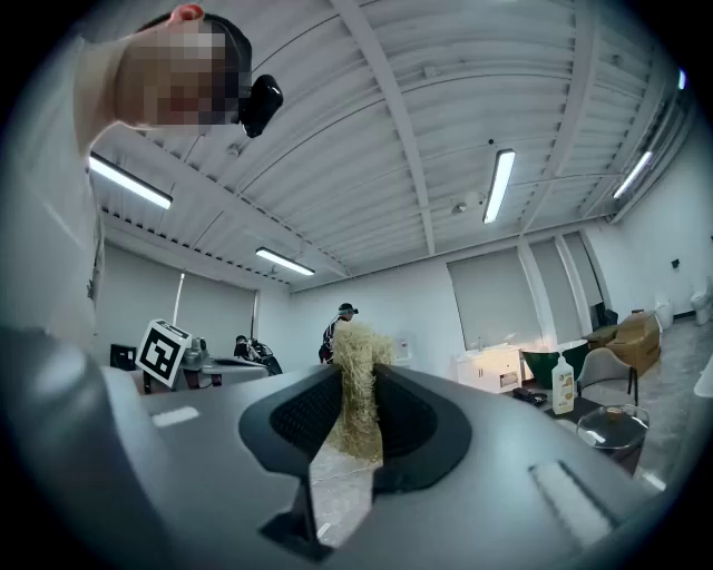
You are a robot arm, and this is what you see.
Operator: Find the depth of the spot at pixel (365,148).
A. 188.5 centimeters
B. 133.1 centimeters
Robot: B
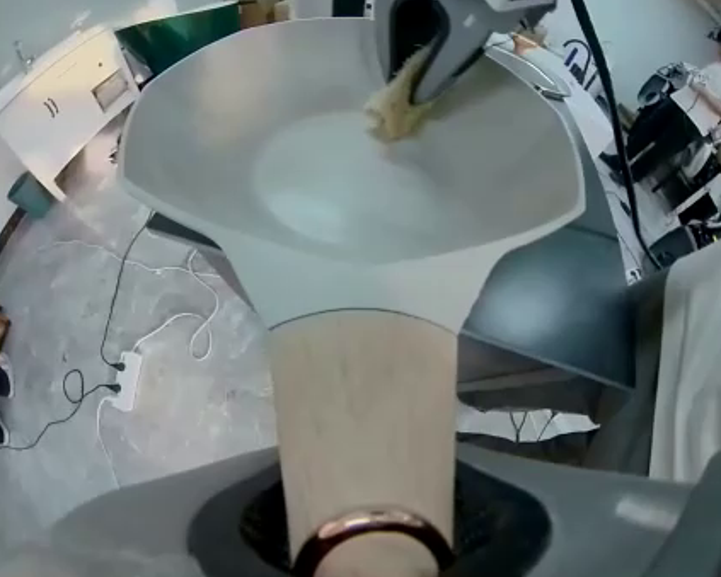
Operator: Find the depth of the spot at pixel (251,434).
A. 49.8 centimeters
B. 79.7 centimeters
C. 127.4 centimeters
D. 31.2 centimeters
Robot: B
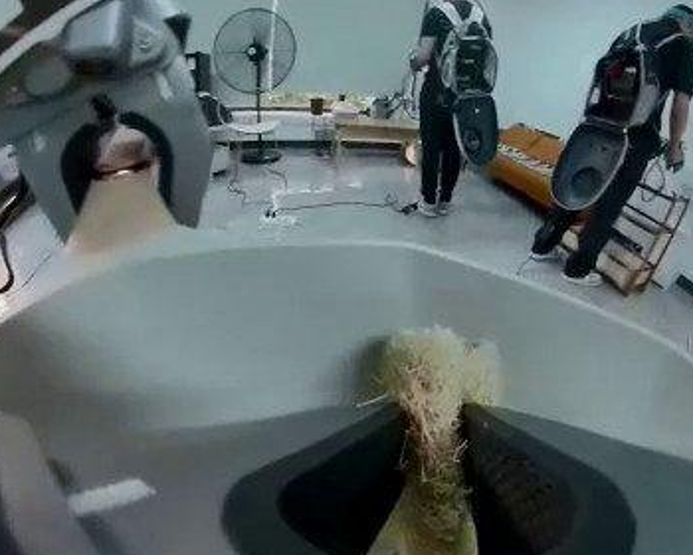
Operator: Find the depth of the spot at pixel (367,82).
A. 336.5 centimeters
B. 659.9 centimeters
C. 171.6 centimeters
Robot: A
